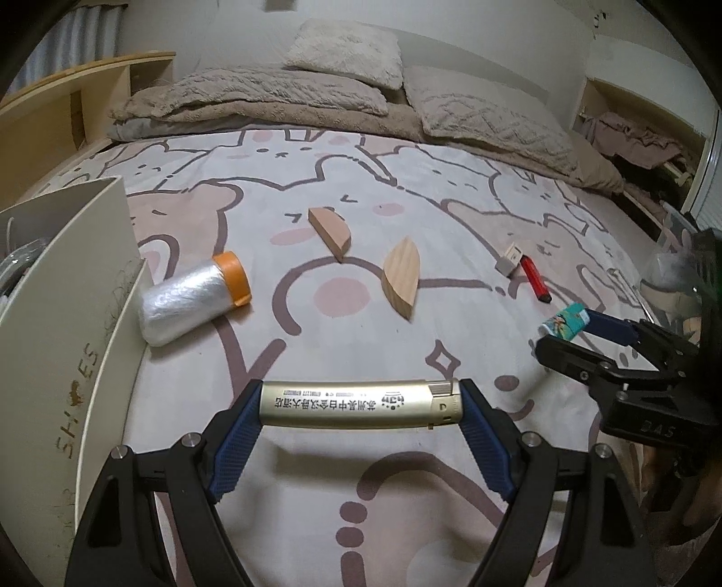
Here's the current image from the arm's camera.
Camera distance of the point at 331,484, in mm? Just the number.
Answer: 125
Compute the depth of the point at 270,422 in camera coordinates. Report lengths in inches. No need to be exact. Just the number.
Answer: 4
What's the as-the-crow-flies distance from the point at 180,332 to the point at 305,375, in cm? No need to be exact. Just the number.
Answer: 9
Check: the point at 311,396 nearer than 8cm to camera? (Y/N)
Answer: N
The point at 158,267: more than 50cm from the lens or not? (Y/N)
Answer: N
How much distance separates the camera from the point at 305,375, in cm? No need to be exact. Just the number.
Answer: 17
